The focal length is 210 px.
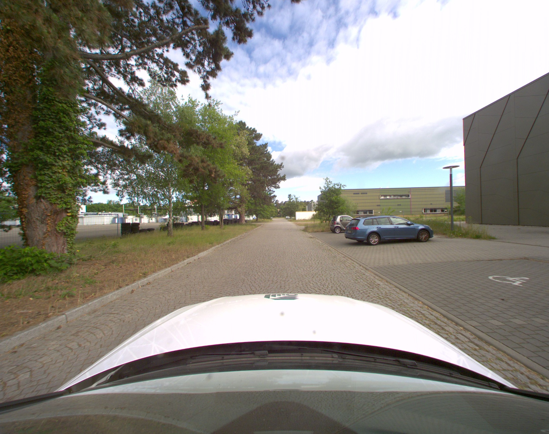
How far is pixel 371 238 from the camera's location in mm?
10504

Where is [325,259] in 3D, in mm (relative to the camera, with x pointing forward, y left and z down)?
(7531, -1742, 1565)

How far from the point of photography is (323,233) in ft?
61.6

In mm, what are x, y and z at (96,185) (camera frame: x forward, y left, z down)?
(5801, 5122, -842)

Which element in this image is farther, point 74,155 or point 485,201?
point 485,201

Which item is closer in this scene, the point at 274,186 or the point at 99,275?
the point at 99,275

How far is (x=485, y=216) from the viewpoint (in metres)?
17.6

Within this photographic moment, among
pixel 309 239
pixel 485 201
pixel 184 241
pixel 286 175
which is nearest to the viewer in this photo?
pixel 184 241

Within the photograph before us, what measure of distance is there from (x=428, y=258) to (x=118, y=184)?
48.8 feet

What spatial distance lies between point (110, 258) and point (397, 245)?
11.7 meters

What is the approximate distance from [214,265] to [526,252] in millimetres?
10589

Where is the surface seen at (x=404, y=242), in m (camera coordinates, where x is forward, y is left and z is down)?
(10.81, -6.63, 1.38)

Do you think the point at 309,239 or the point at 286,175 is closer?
the point at 309,239

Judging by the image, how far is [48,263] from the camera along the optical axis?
462 centimetres

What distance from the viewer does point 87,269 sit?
5.19 metres

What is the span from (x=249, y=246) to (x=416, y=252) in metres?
7.52

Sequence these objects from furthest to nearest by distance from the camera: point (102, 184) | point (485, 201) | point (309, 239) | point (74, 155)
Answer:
point (485, 201), point (309, 239), point (102, 184), point (74, 155)

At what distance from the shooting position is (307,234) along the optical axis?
18074 millimetres

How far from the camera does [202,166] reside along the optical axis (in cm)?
879

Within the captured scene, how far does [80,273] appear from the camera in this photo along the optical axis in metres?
4.75

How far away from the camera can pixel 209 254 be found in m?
9.34

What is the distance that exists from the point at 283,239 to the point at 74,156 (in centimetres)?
1058

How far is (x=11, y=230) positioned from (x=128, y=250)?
647cm
